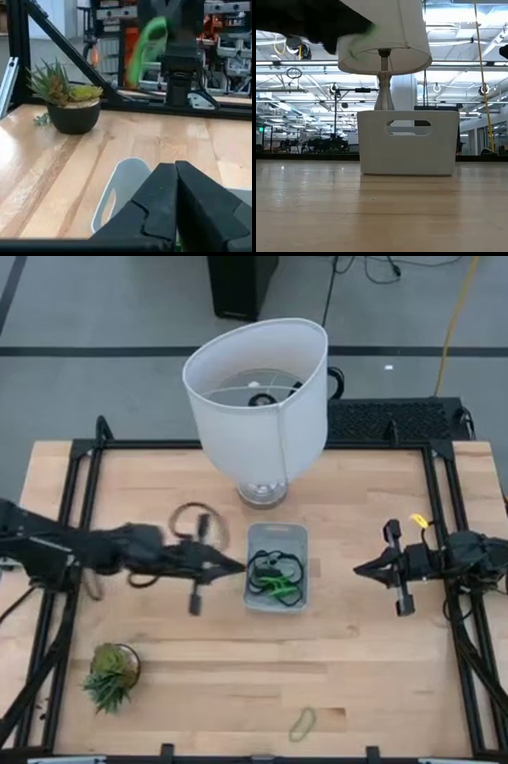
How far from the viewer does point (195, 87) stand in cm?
71.8

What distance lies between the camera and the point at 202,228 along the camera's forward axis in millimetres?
69

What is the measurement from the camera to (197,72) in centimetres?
69.1

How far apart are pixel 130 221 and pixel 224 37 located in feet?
7.42

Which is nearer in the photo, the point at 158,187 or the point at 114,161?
the point at 158,187

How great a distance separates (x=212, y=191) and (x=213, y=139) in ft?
1.75

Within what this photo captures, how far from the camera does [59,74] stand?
1.897 feet

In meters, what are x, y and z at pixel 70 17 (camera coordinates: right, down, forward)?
(-0.833, -1.639, 4.858)

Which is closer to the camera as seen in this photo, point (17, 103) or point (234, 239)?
point (234, 239)

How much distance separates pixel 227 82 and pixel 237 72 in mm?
96

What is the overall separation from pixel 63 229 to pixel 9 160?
0.609ft

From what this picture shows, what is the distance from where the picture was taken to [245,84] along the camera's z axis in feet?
7.41

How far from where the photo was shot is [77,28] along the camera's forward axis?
4.90 metres

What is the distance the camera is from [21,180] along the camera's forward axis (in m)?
0.44

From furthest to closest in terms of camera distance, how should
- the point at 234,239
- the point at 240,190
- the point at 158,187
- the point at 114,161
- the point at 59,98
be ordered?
the point at 59,98, the point at 114,161, the point at 240,190, the point at 158,187, the point at 234,239

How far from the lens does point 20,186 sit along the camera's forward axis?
1.414 ft

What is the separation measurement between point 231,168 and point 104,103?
339 mm

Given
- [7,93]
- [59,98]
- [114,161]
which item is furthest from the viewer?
[7,93]

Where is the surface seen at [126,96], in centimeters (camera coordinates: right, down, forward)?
(0.1, -6.9, 74.3)

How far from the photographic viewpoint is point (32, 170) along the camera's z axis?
0.47m

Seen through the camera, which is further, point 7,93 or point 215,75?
point 215,75

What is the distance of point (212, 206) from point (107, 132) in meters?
0.54

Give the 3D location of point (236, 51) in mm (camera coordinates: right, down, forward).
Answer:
(739, -498, 2095)
